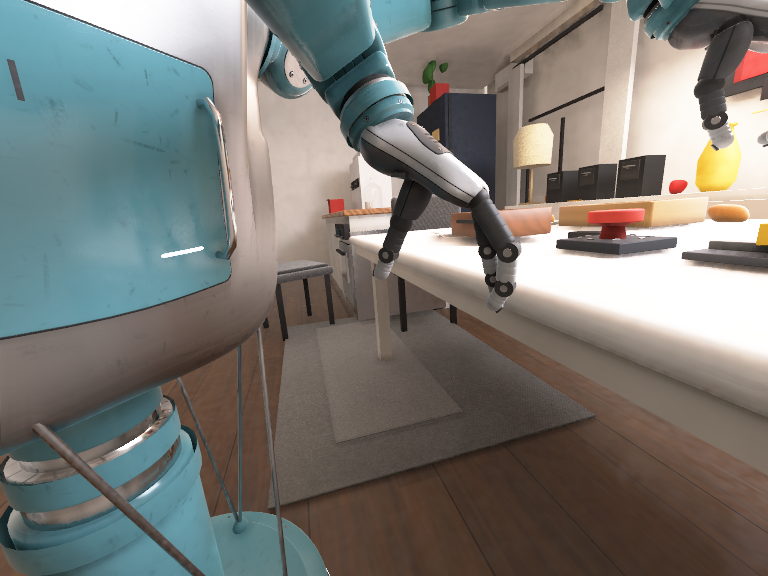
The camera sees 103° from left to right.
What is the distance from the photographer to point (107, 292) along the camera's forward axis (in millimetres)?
219

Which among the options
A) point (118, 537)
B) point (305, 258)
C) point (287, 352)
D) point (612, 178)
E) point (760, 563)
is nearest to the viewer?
point (118, 537)

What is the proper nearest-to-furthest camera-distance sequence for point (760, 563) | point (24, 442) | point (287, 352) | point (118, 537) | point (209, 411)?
point (24, 442) → point (118, 537) → point (760, 563) → point (209, 411) → point (287, 352)

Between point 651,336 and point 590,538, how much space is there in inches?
34.32

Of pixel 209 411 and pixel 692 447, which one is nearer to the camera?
pixel 692 447

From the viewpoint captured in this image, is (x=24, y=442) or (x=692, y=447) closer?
(x=24, y=442)

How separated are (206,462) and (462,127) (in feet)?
13.242

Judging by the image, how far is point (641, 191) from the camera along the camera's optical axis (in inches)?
80.90

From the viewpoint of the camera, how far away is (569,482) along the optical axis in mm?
957

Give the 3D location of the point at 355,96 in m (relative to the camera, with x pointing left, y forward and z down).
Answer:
(0.022, 0.240, -0.149)

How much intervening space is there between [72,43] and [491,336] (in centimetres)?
216.0

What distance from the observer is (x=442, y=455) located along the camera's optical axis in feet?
3.552

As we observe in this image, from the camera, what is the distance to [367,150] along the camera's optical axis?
246mm

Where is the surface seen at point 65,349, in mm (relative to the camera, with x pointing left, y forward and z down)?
(214, 207, 41)

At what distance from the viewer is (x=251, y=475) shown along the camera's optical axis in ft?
3.509

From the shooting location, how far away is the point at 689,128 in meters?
2.434

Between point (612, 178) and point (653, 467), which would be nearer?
point (653, 467)

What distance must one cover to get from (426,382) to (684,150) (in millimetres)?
2876

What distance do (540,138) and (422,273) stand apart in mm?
2858

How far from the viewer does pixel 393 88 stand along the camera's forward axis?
0.237m

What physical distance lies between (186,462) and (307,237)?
4.466 m

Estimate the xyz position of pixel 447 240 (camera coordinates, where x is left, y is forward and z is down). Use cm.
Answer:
(-22.3, 108.3, -16.7)

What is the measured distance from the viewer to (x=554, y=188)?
2.724 m
